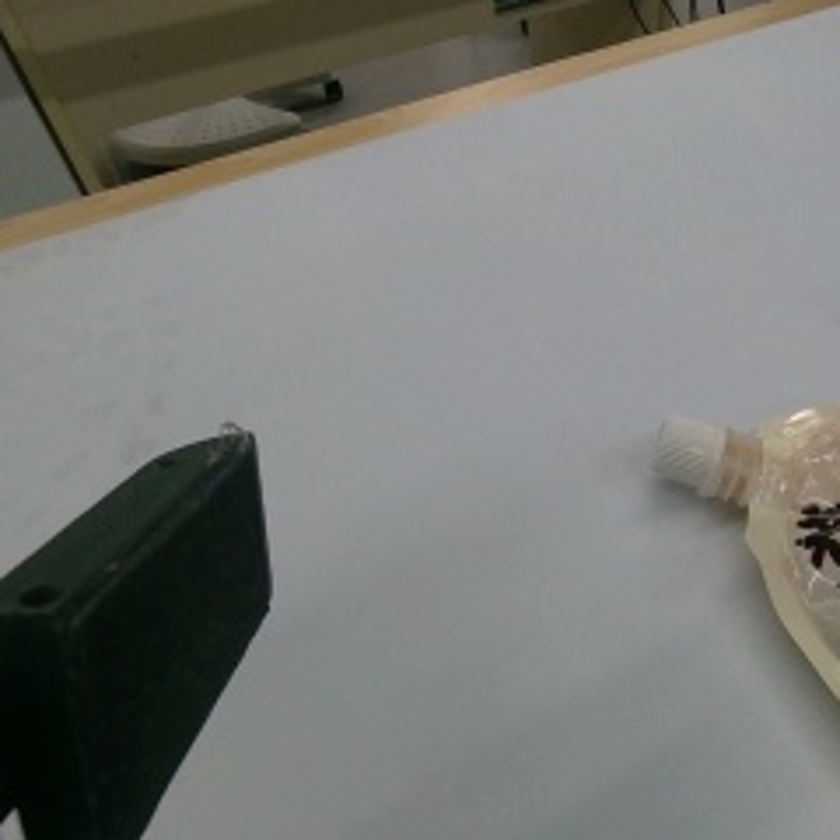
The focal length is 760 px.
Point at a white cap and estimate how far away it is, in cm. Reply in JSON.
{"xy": [687, 442], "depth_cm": 20.1}
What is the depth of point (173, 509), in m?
0.07
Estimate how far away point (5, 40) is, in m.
1.09
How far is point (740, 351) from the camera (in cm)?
25.7
